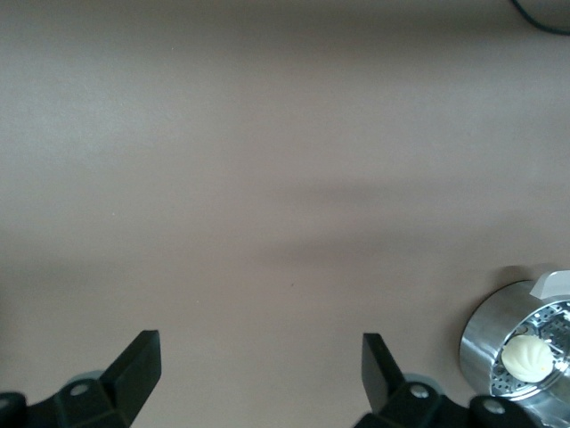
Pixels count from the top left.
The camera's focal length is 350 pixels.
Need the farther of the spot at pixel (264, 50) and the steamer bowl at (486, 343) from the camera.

The steamer bowl at (486, 343)

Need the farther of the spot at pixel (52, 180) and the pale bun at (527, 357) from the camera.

The pale bun at (527, 357)

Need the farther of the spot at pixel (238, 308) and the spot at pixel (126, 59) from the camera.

The spot at pixel (238, 308)

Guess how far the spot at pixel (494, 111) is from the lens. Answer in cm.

52.6 centimetres

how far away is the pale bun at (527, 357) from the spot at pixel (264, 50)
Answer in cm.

64.3 centimetres

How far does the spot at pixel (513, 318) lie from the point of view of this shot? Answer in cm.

52.2 centimetres

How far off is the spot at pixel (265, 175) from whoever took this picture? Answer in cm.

49.5 centimetres

